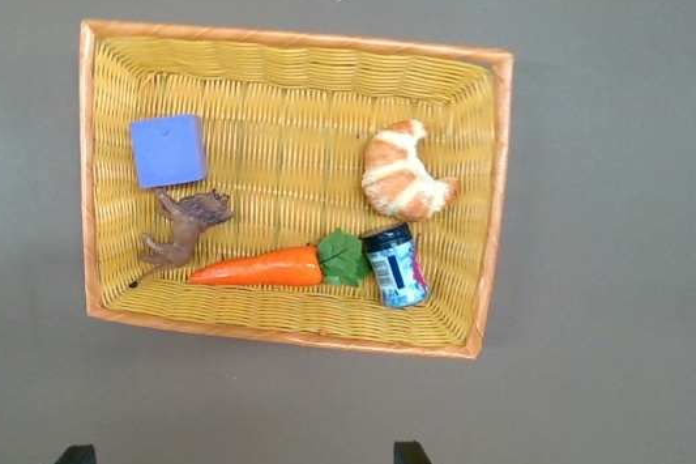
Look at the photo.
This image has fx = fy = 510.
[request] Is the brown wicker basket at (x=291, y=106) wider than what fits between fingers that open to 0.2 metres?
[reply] yep
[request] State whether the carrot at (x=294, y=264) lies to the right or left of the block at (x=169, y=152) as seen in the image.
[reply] right
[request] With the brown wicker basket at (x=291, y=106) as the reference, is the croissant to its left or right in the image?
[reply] right
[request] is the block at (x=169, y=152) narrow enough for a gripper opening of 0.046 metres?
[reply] nope
